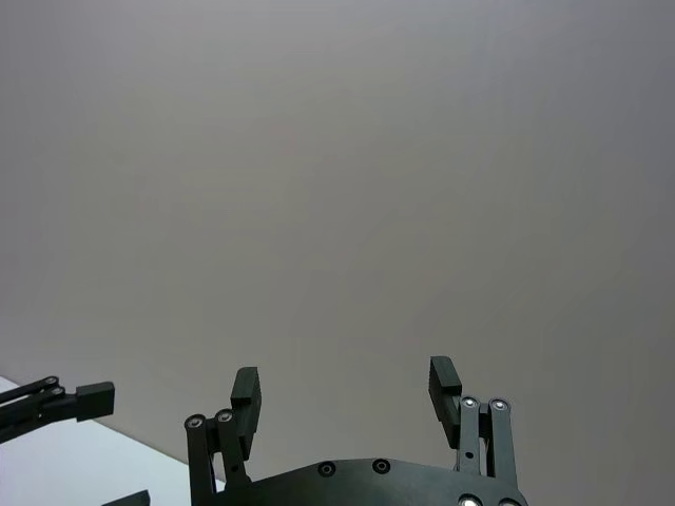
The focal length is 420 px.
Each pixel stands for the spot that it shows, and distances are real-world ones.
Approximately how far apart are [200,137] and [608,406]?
43.9 centimetres

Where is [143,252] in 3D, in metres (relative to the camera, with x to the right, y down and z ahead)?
(-0.220, -0.001, 0.476)

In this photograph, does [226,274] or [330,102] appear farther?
[226,274]

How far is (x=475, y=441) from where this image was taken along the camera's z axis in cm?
12.6

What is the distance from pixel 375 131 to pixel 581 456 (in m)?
0.309

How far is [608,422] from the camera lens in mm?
305

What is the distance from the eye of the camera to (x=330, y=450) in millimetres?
396

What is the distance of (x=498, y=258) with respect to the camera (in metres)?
0.331

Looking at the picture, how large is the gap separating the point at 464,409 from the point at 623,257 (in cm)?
23.4

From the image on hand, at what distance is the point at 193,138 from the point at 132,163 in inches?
3.62

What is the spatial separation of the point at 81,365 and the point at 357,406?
370 mm

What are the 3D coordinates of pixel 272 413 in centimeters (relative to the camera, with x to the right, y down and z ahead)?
(-6.4, 16.2, 41.9)

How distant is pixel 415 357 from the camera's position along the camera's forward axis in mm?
361

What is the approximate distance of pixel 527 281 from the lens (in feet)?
1.062

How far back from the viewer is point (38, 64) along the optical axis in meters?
0.532

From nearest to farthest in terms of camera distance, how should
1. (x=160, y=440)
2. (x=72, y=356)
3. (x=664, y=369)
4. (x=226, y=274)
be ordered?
(x=664, y=369) → (x=226, y=274) → (x=160, y=440) → (x=72, y=356)

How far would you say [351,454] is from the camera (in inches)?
15.24

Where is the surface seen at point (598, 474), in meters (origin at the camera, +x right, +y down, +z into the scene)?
(0.198, 0.167, 0.309)

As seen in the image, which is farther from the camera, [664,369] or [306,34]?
[306,34]

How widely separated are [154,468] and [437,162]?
0.424 meters

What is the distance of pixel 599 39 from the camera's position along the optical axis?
0.297 meters

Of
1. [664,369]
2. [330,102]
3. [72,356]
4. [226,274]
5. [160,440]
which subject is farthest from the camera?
[72,356]
